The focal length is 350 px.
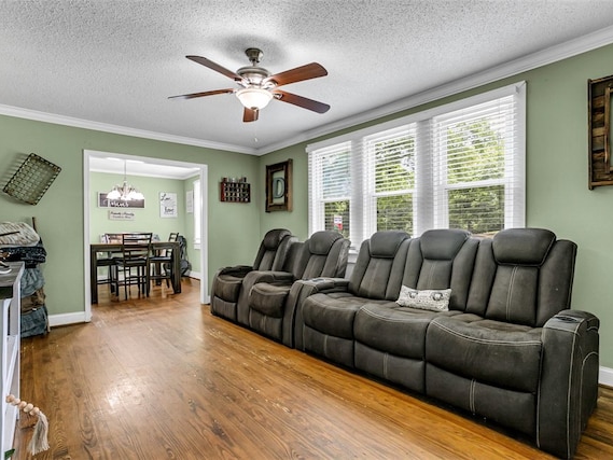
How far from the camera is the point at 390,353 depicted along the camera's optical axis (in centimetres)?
246

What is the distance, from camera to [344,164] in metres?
4.58

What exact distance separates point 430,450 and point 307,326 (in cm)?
157

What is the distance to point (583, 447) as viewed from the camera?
177 centimetres

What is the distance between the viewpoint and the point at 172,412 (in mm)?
2166

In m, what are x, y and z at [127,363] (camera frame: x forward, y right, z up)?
(2.99, -1.54, -1.15)

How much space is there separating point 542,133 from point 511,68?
2.08 ft

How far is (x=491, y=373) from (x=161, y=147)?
4867 mm

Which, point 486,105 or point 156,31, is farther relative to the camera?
point 486,105

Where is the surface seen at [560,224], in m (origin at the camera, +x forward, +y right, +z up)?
(2.68, 1.98, 0.04)

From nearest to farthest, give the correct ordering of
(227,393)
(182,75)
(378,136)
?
1. (227,393)
2. (182,75)
3. (378,136)

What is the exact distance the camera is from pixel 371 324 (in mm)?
2568

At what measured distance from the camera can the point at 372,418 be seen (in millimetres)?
2074

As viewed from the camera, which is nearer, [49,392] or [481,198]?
[49,392]

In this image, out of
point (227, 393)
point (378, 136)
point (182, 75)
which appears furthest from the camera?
point (378, 136)

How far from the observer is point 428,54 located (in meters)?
2.77

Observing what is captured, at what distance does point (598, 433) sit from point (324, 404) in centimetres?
153

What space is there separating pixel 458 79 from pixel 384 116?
0.96 meters

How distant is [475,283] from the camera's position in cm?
264

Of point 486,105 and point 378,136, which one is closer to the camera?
point 486,105

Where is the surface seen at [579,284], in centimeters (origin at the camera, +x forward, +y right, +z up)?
(259, 204, -41)

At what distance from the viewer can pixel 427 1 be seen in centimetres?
212

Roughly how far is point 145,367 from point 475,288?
2.72 meters
